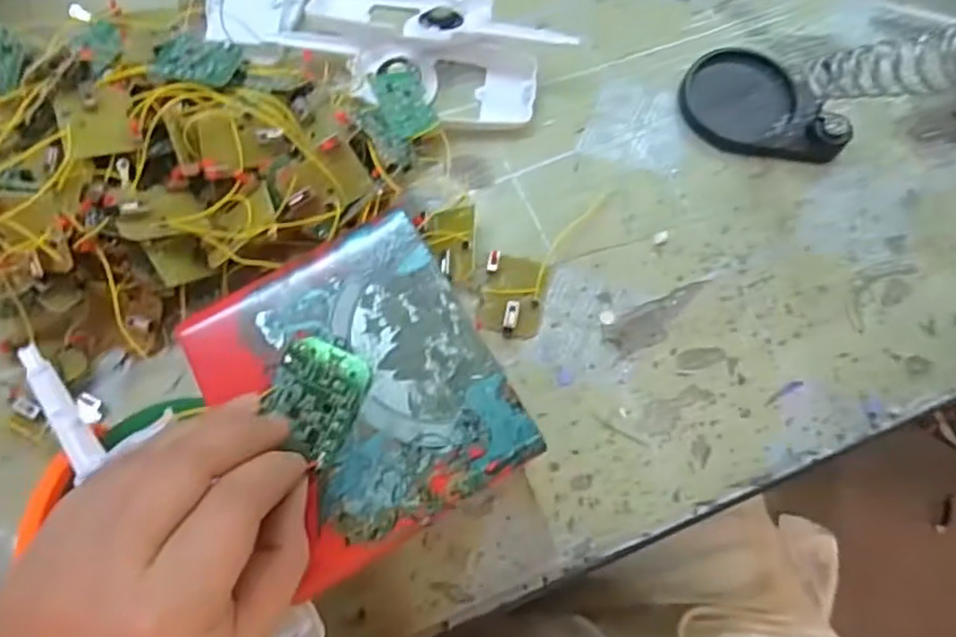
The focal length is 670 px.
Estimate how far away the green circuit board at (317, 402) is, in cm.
25.1
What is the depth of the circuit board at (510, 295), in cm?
36.1
